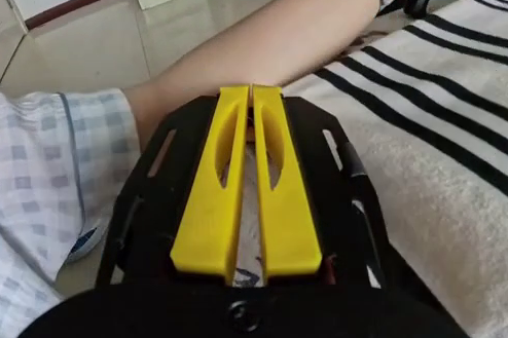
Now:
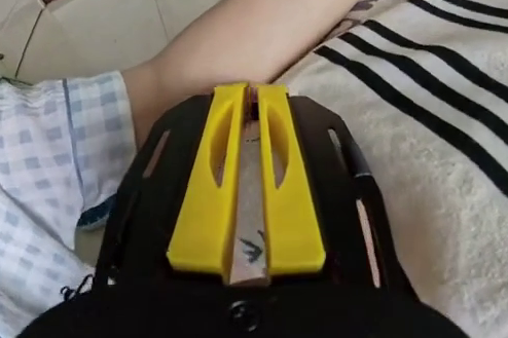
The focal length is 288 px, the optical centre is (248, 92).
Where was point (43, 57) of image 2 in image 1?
[23, 81]
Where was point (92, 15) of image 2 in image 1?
[75, 45]
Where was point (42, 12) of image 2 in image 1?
[25, 37]
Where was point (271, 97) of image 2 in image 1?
moved
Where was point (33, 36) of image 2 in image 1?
[14, 60]
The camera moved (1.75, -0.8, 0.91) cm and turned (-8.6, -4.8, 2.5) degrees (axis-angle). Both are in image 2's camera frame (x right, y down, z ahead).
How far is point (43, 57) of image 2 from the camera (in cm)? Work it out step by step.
In image 1: (23, 81)
Lens distortion: too large to triangulate
Depth by eye ≈ 129.9 cm
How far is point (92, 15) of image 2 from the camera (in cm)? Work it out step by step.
In image 1: (75, 45)
Lens distortion: too large to triangulate
Depth by eye ≈ 142.0 cm
